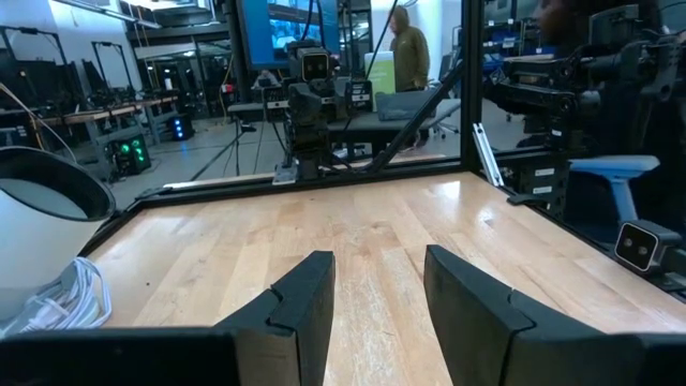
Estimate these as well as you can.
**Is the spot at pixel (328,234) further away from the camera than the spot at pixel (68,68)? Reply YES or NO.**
NO

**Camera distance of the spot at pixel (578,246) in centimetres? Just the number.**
44.0

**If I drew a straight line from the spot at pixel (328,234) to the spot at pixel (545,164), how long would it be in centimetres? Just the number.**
55.3

